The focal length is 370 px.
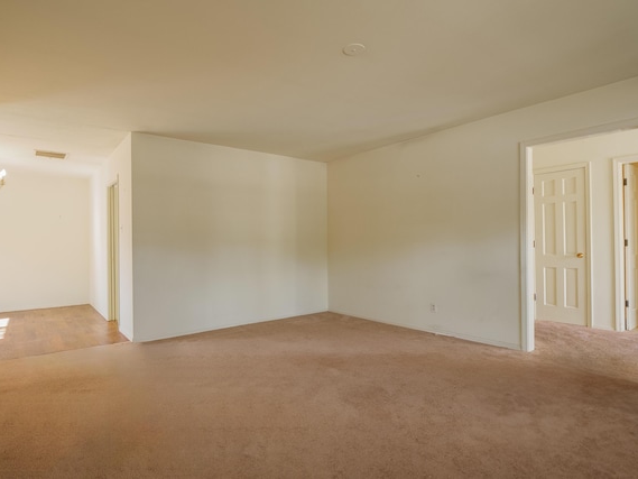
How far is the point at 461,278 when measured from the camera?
4.28 m

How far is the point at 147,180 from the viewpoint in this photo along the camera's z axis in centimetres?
443

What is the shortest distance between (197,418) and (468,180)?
3.63m

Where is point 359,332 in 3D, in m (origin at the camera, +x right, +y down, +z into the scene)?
(0.52, 1.20, 4.71)

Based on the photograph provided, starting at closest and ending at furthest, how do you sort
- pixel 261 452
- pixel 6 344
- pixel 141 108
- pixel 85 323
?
1. pixel 261 452
2. pixel 141 108
3. pixel 6 344
4. pixel 85 323

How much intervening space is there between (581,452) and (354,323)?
334cm

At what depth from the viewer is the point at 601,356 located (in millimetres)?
3612

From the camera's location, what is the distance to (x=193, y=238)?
4.80 meters

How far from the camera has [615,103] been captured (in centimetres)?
312

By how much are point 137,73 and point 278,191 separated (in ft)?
9.74

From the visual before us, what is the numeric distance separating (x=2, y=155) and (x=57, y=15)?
4.44m

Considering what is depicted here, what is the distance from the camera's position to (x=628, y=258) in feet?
15.1

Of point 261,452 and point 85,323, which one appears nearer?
point 261,452

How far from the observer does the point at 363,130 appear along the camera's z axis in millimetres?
4421

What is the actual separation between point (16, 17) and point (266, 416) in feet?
9.40

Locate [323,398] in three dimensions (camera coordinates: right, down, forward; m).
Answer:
(0.03, 1.19, 2.74)

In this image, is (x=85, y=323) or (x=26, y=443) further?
(x=85, y=323)

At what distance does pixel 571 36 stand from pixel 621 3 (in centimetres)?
32

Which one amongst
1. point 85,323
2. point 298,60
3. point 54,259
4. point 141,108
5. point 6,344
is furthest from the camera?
point 54,259

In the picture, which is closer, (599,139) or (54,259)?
(599,139)

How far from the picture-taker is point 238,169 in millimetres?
5236

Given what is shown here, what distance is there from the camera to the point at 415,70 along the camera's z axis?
9.35 ft

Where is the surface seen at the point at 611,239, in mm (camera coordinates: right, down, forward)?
(3701, -1, 4626)
